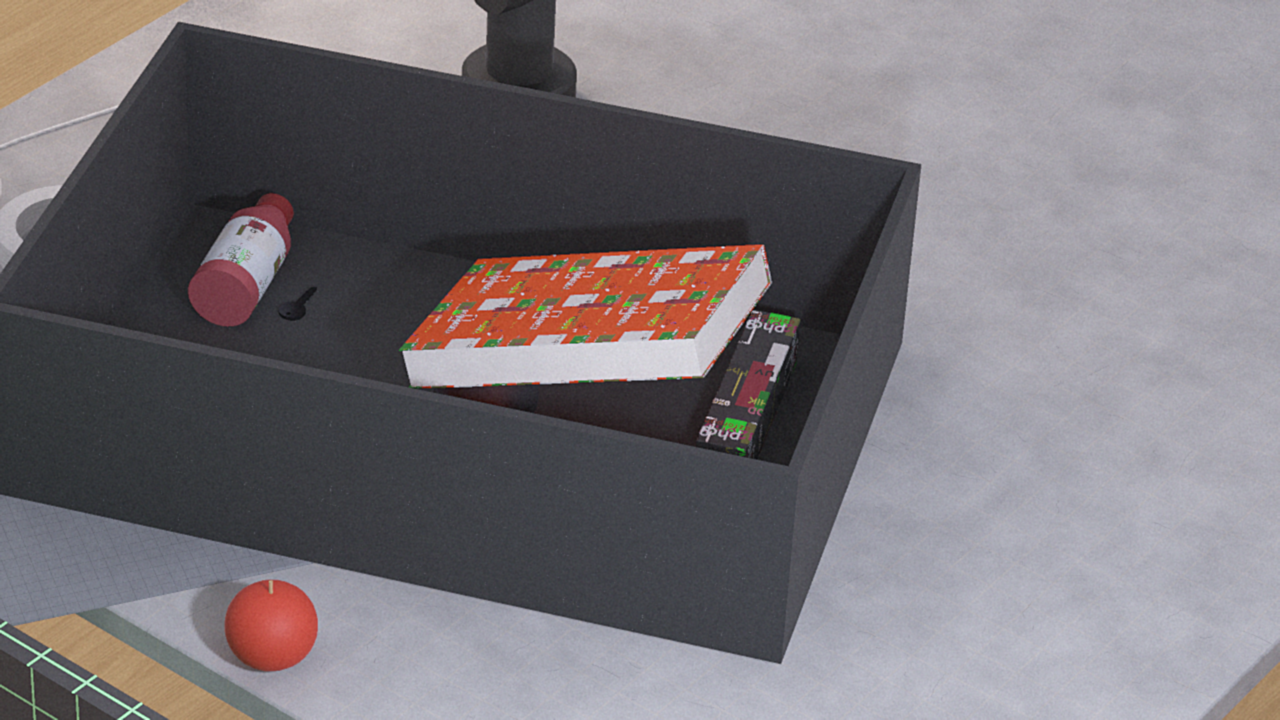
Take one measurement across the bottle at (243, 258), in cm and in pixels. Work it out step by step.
Actual size ≈ 5.2 cm
Edge pixels: (216, 241), (273, 276)
Size in the image = √((273 - 216)² + (276 - 241)²) = 67 px
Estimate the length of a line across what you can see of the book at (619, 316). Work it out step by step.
Actual size ≈ 24.6 cm
Edge pixels: (419, 327), (751, 310)
Size in the image = √((751 - 419)² + (327 - 310)²) = 332 px
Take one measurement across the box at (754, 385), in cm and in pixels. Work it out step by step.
Actual size ≈ 4.8 cm
Edge pixels: (725, 374), (782, 397)
Size in the image = √((782 - 725)² + (397 - 374)²) = 61 px
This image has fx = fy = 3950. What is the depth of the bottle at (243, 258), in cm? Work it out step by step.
Depth = focal length × actual size / size in the image = 3950 × 5.2 / 67 = 306.6 cm
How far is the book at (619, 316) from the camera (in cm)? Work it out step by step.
Depth = focal length × actual size / size in the image = 3950 × 24.6 / 332 = 292.7 cm
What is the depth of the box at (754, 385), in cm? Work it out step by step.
Depth = focal length × actual size / size in the image = 3950 × 4.8 / 61 = 310.8 cm
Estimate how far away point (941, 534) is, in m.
2.922
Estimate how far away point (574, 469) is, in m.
2.741
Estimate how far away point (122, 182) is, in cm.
303.1
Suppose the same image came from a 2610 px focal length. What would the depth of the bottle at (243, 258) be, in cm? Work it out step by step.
Depth = focal length × actual size / size in the image = 2610 × 5.2 / 67 = 202.6 cm
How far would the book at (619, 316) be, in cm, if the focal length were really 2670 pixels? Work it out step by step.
Depth = focal length × actual size / size in the image = 2670 × 24.6 / 332 = 197.8 cm
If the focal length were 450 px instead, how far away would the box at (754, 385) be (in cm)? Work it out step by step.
Depth = focal length × actual size / size in the image = 450 × 4.8 / 61 = 35.4 cm
